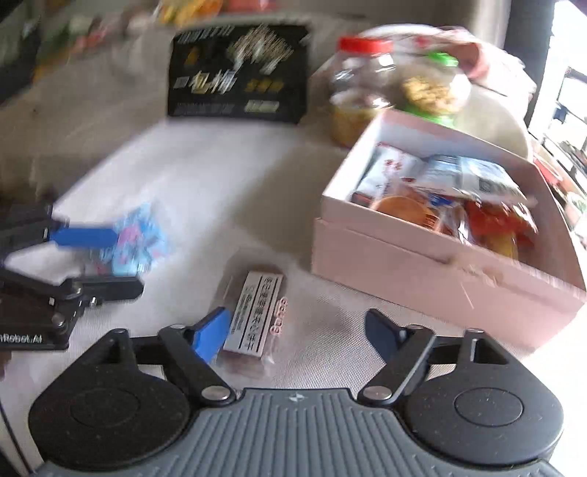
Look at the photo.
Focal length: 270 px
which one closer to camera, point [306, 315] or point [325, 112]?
Point [306, 315]

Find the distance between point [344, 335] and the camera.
162 mm

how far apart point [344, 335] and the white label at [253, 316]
59 mm

